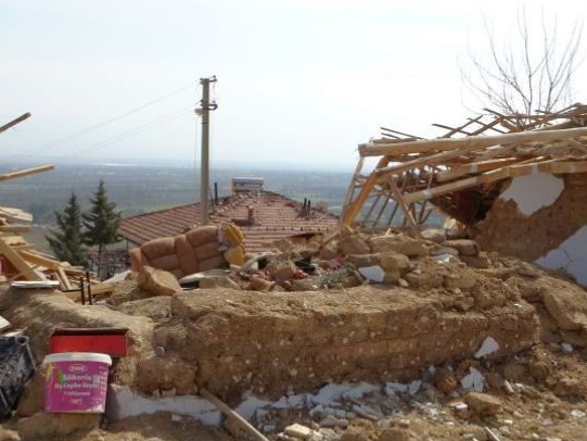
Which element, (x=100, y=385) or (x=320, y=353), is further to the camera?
(x=320, y=353)

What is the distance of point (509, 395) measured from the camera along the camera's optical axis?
18.0ft

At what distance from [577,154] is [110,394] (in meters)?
6.72

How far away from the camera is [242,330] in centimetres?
487

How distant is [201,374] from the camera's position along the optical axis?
15.6ft

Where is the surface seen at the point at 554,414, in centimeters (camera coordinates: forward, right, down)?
(529, 201, 149)

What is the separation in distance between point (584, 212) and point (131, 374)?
21.4 ft

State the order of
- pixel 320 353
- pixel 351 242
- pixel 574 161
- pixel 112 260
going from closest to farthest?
1. pixel 320 353
2. pixel 351 242
3. pixel 574 161
4. pixel 112 260

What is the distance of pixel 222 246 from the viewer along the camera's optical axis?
371 inches

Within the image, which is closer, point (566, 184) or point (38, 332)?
point (38, 332)

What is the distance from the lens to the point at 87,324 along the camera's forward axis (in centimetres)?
528

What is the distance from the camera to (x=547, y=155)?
904cm

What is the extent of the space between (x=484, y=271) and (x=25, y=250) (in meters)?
5.94

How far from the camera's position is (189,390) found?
15.3 feet

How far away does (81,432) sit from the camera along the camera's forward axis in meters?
4.27

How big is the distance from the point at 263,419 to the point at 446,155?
18.7ft

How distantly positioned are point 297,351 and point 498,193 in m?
5.30

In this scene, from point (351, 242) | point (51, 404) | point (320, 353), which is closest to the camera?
point (51, 404)

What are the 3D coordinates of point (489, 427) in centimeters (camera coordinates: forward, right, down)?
(499, 142, 150)

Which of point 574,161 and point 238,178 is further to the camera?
point 238,178

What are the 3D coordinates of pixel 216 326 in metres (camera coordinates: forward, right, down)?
(4.80, -0.53, 0.73)

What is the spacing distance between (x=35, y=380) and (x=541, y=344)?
421cm

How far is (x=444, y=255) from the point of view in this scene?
22.4 ft
